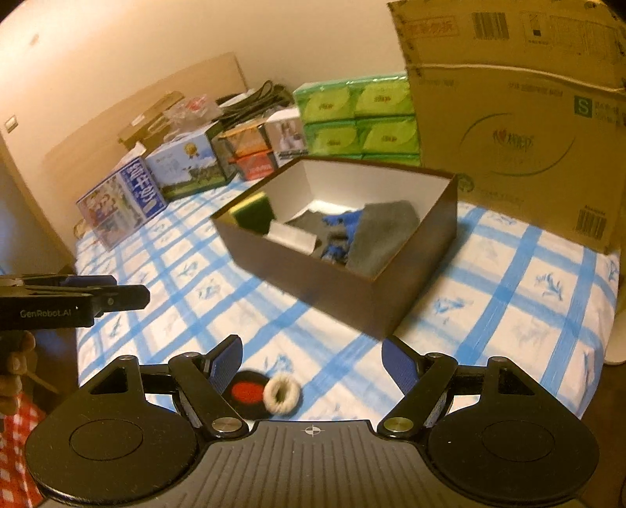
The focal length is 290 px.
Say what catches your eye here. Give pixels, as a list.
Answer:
- white ring [282,395]

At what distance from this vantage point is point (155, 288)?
58.8 cm

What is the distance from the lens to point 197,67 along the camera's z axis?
1405 millimetres

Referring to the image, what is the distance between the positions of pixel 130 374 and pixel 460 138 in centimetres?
54.1

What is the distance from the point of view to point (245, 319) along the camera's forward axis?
17.69 inches

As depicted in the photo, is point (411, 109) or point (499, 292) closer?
point (499, 292)

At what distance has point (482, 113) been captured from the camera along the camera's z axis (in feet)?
1.183

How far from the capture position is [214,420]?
58 millimetres

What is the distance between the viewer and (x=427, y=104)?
43.4 centimetres

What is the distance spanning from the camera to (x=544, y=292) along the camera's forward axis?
31.8 cm

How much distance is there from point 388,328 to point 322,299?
0.312 ft

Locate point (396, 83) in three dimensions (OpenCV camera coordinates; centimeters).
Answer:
(16.1, -35.4, 46.1)

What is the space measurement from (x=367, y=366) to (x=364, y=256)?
146 mm

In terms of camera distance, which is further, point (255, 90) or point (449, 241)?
point (255, 90)

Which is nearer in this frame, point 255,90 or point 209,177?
point 209,177

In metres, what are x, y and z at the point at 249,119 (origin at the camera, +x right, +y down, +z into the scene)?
(-0.309, -0.733, 1.282)

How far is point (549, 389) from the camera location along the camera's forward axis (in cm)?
22.9

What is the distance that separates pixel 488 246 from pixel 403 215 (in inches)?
5.97
